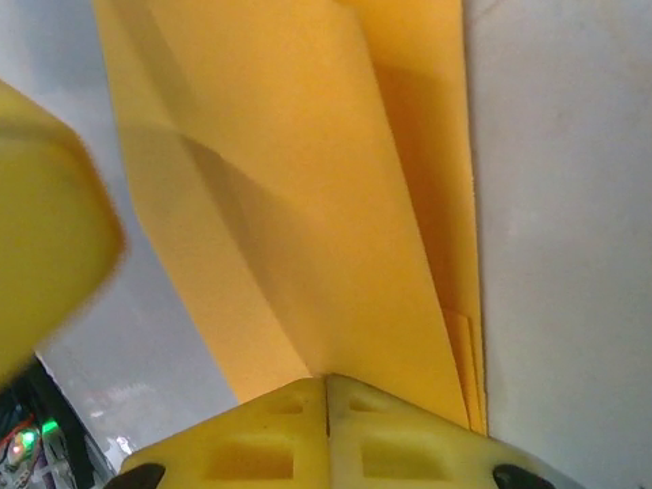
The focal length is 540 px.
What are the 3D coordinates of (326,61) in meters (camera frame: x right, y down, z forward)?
(0.000, -0.024, 0.068)

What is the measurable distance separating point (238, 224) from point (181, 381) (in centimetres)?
7.3

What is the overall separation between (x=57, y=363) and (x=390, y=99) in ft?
0.953

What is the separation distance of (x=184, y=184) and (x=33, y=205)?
6.9 cm

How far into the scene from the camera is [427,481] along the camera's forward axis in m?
0.063

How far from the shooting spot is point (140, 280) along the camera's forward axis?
154mm

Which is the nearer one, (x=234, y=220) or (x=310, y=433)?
(x=310, y=433)

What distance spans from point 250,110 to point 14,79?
0.498ft

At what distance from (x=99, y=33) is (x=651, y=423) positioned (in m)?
0.125

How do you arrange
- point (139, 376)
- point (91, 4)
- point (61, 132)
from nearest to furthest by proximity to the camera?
point (61, 132) < point (91, 4) < point (139, 376)

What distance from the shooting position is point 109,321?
19.2 cm

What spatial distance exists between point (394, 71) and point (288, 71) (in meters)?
0.019

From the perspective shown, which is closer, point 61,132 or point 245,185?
point 61,132

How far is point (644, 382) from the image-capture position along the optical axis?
54 mm

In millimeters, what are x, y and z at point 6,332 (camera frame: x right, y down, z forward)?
(-27, 7, 46)

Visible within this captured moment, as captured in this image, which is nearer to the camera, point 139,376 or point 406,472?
point 406,472

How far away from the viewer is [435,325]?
7.2 cm

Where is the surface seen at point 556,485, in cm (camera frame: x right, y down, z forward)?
(2.8, 2.9, 6.7)

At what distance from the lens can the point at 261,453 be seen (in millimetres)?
74

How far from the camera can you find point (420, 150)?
63 mm

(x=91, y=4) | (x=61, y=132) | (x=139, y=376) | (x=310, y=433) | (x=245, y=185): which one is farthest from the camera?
(x=139, y=376)

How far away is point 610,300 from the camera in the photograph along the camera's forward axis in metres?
0.053

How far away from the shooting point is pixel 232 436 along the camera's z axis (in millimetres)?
73
